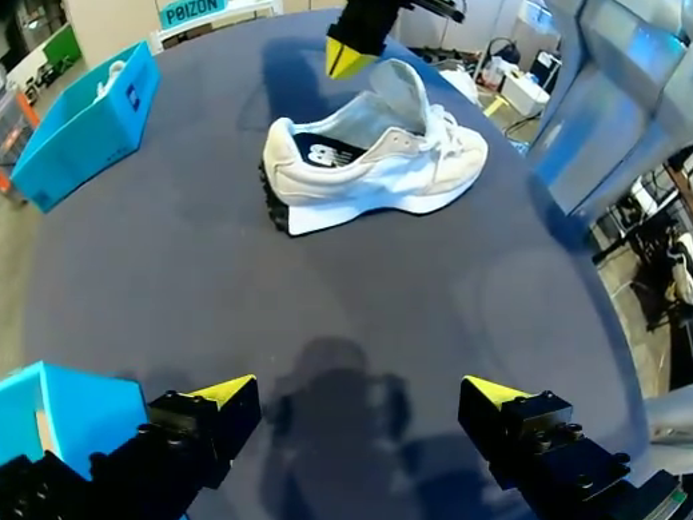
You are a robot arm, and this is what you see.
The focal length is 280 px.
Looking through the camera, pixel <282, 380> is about 25 centimeters away.
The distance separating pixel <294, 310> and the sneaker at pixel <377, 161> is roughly 17 centimeters.
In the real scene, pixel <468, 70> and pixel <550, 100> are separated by 184 centimeters, point to point.
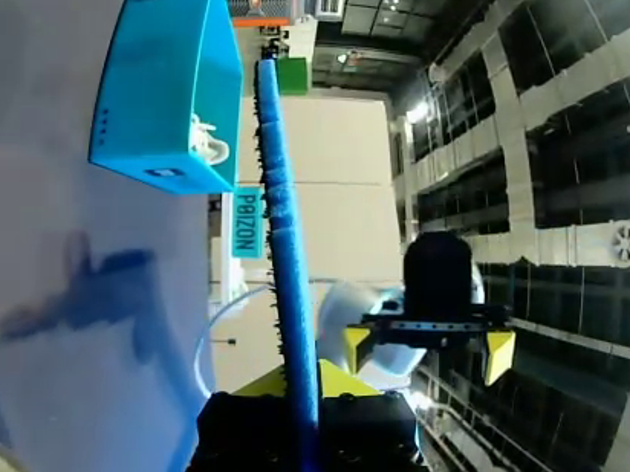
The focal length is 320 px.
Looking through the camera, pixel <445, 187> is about 749 centimeters away.
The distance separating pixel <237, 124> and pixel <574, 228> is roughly 551 centimeters.
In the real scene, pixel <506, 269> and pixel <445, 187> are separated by 270 centimeters, point to point.
